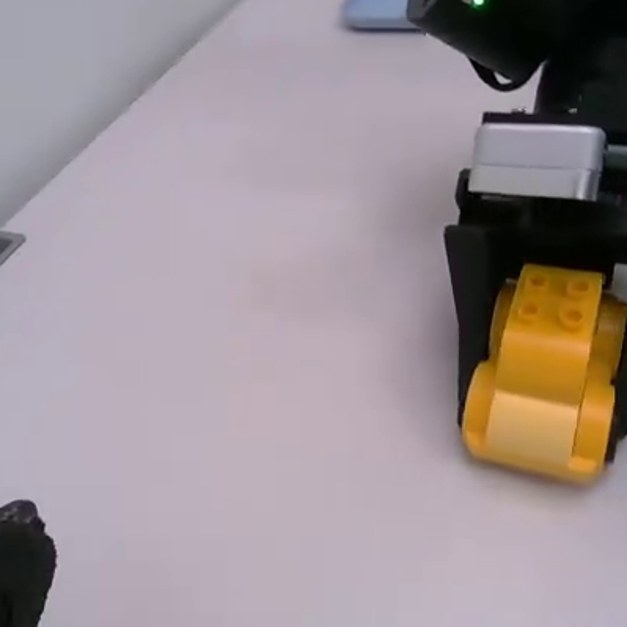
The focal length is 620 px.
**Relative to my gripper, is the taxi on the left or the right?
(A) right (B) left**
A

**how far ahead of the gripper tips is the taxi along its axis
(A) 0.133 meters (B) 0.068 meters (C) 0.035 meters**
A

